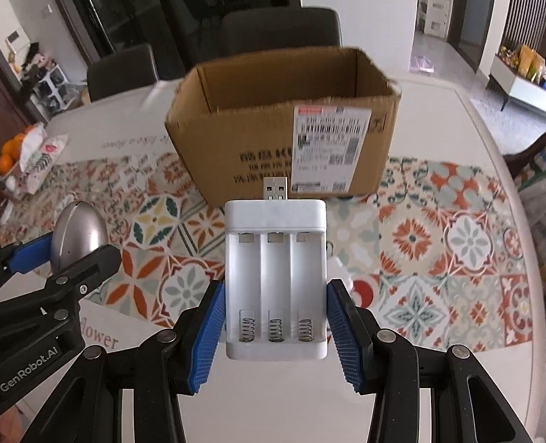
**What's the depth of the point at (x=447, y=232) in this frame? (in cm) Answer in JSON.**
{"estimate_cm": 29.2}

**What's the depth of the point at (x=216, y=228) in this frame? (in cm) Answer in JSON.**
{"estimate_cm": 34.8}

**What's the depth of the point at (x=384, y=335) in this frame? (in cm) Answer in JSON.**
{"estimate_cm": 7.3}

